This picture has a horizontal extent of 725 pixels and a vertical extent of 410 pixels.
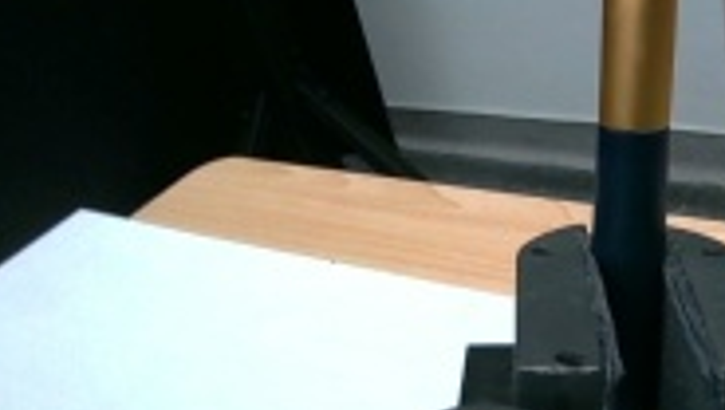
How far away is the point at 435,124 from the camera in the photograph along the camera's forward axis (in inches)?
68.38

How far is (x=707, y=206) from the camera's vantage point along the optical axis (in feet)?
4.364

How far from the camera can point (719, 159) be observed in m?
1.396

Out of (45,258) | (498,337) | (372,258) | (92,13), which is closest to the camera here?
(498,337)

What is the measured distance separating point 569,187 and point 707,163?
0.246m

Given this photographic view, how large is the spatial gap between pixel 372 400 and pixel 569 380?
263 millimetres

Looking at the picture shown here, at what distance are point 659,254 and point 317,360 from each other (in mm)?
281

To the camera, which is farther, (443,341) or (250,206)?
(250,206)

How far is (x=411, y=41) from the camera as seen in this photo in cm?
165.7

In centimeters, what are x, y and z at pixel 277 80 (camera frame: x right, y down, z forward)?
(-13.3, -20.8, 152.1)

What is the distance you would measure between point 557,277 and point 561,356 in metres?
0.016

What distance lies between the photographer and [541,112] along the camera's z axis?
1568mm

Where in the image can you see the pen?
[636, 13]

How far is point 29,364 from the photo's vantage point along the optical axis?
42.8 centimetres

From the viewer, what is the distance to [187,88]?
1.491m

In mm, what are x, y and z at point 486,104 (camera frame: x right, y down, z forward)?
(240, -191, 1633)

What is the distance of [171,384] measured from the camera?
1.248ft

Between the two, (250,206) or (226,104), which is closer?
(250,206)
